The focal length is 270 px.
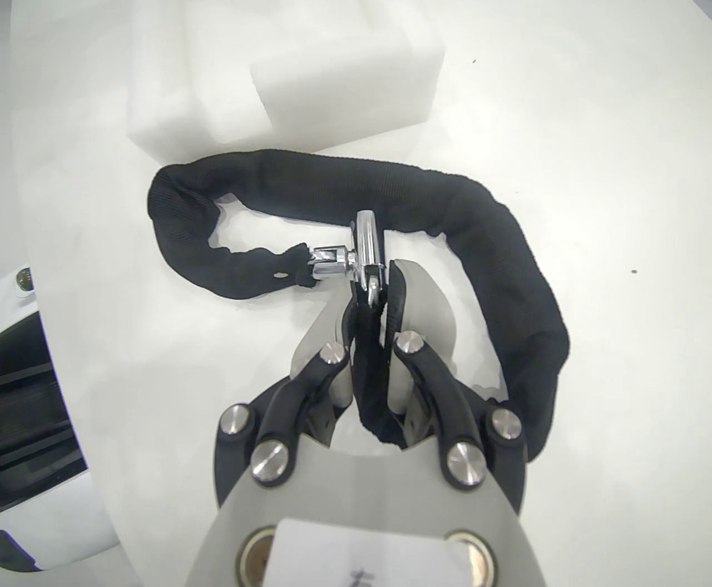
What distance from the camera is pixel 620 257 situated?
0.148 meters

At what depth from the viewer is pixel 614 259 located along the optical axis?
147mm

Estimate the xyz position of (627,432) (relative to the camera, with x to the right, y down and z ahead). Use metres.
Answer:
(0.143, 0.084, 0.132)

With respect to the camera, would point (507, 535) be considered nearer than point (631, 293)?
Yes

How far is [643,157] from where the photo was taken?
157mm

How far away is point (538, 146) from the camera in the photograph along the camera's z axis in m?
0.160

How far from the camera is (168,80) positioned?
12.2 centimetres

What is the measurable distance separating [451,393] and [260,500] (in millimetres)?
52

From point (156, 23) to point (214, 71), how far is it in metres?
0.038

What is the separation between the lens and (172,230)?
129 mm

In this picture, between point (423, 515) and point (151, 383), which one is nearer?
point (423, 515)

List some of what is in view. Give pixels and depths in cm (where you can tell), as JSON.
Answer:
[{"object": "chrome shackle", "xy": [367, 244], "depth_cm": 12.3}, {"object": "chrome end fitting", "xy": [328, 266], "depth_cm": 12.8}, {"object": "sleeved chain", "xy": [500, 250]}, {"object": "white foam block", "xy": [289, 73], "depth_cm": 11.9}, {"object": "lock", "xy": [370, 356], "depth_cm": 11.0}]

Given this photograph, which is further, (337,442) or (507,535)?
(337,442)

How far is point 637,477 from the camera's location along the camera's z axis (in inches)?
5.01

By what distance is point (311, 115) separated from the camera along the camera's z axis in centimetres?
13.9

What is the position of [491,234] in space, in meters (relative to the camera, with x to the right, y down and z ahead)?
(0.065, -0.023, 0.133)

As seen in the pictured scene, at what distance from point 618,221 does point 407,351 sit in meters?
0.164

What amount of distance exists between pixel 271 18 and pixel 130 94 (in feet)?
0.379
